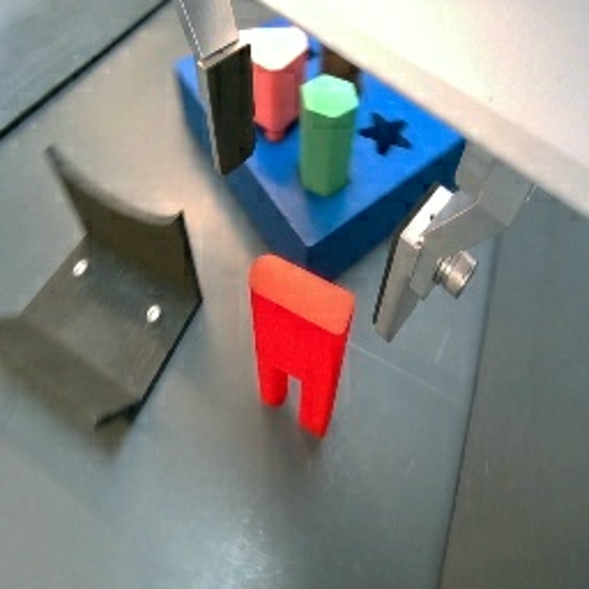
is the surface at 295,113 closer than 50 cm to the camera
yep
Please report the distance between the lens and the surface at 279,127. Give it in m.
0.294 m
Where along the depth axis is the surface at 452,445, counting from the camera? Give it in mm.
242 mm
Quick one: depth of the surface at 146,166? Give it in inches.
14.5 in
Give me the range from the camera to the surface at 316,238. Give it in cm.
25.8 cm
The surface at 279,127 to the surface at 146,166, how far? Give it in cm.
15.7 cm
